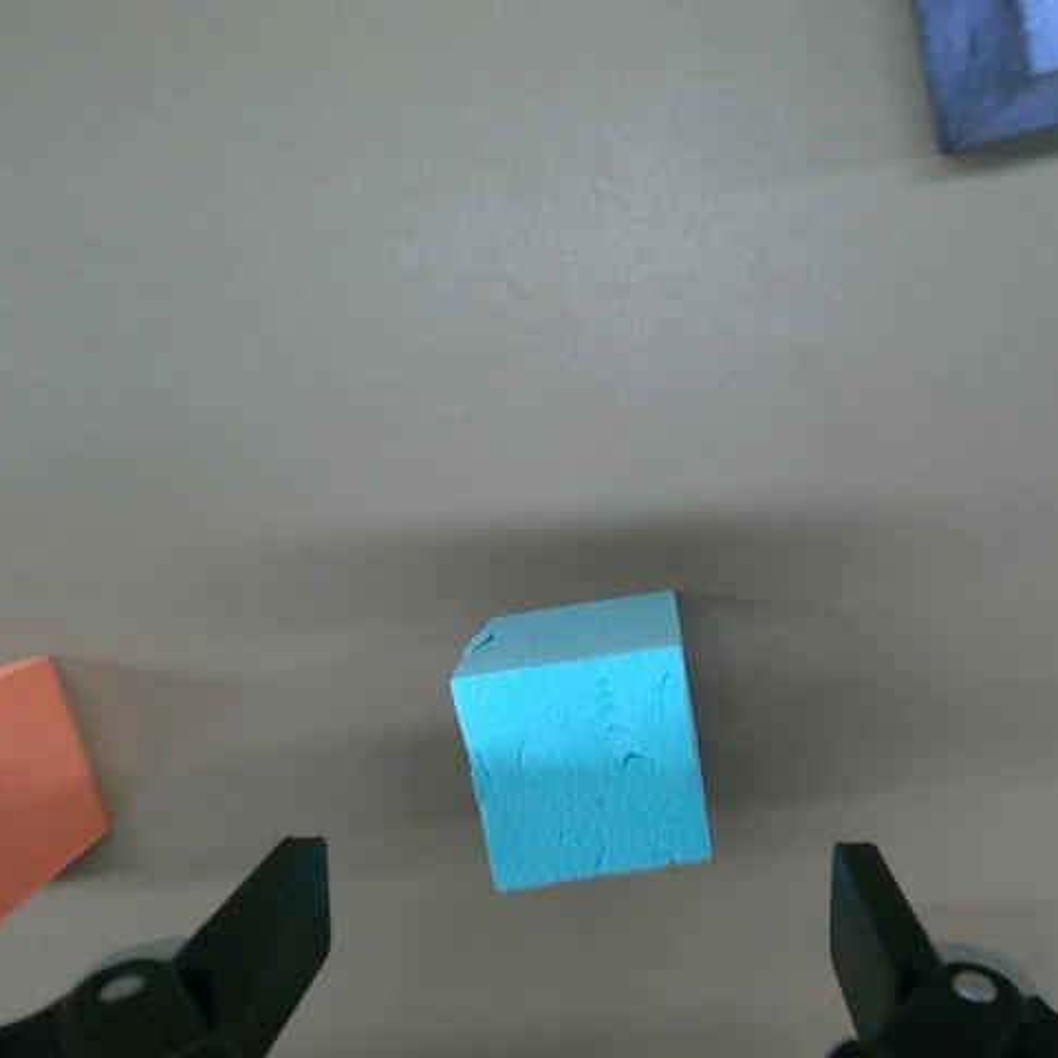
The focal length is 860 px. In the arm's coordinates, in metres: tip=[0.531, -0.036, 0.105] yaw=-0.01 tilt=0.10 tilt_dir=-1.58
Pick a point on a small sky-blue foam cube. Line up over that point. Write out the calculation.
Small sky-blue foam cube: pixel (574, 710)
Where the gripper would land: (595, 750)
Gap right in the image ≈ -0.005 m
Gap up in the image ≈ 0.010 m
Image right, in the arm's axes = (cos(yaw), sin(yaw)) = (cos(-0.01), sin(-0.01)) = (1.000, -0.010)
Image up, in the arm's axes = (-sin(yaw), cos(yaw)) = (0.010, 1.000)
Move = gap right × image right + gap up × image up = -0.005 × (1.000, -0.010) + 0.010 × (0.010, 1.000) = (-0.005, 0.010) m
Goal = tip + move = (0.531, -0.036) + (-0.005, 0.010) = (0.526, -0.026) m
Length of the move = √((-0.005)² + 0.010²) = 0.011 m
Lined up before moving (within 0.02 m)? 0.011 < 0.02, so yes
